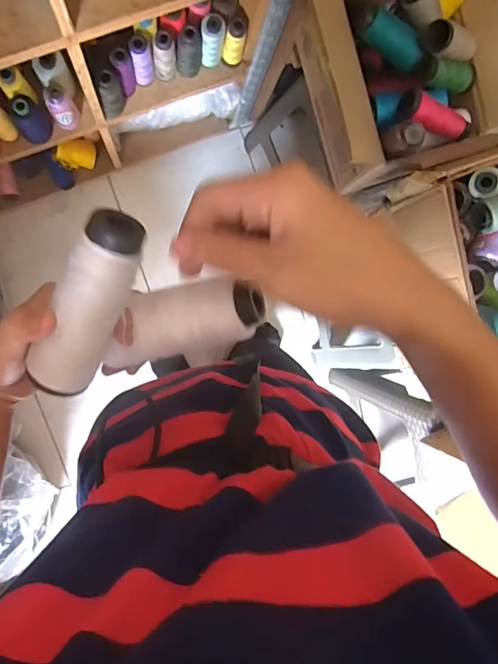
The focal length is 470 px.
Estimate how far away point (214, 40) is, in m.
0.895
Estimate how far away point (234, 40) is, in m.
0.905
